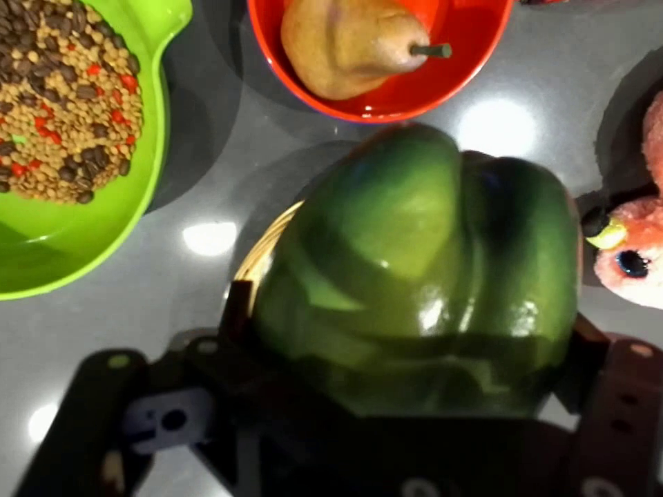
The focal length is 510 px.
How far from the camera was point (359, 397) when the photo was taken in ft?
0.37

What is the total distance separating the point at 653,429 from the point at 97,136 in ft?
0.98

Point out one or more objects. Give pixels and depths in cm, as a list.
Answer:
- green pepper (405, 249): 11.2 cm

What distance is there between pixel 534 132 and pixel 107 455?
346 millimetres

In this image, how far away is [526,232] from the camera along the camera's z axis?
0.12 metres

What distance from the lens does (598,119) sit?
1.184 feet

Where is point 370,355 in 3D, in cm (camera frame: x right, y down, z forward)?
(0.8, 2.3, 11.2)

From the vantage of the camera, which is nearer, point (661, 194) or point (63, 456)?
point (63, 456)

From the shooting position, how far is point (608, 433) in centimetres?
8.6

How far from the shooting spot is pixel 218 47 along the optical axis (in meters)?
0.31

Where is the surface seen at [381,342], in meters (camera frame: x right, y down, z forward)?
(0.011, 0.020, 0.112)

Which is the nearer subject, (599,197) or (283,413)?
(283,413)

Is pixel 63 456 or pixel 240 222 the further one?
pixel 240 222

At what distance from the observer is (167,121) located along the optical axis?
248 mm

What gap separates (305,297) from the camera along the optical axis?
11.6 centimetres

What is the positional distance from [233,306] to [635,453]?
92 mm

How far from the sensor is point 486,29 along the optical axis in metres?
0.29

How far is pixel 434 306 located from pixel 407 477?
0.05m
